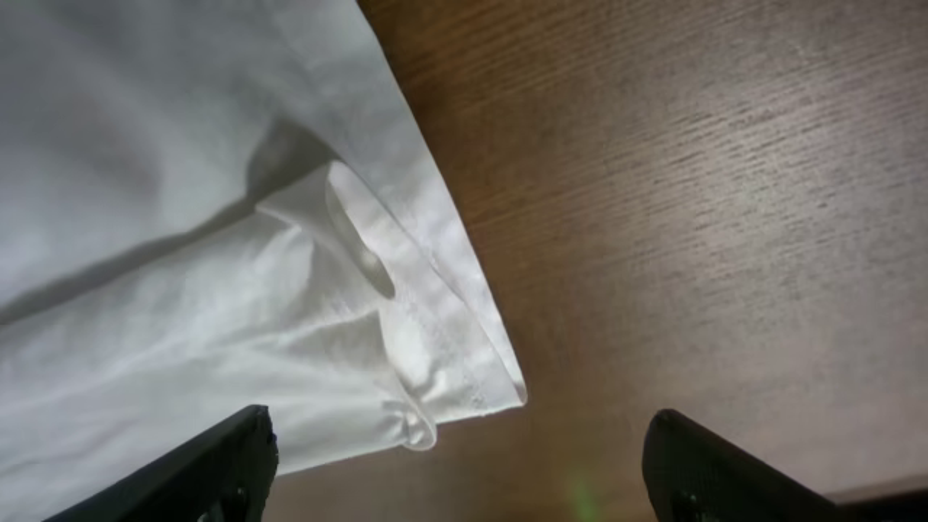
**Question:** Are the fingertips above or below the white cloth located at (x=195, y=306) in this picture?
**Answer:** In the picture, the fingertips are below the white cloth located at (x=195, y=306).

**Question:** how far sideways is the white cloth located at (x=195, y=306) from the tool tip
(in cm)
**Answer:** Roughly 9.5 cm to the left for the white cloth located at (x=195, y=306).

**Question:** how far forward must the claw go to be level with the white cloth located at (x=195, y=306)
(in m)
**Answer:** About 0.072 m along the axis.

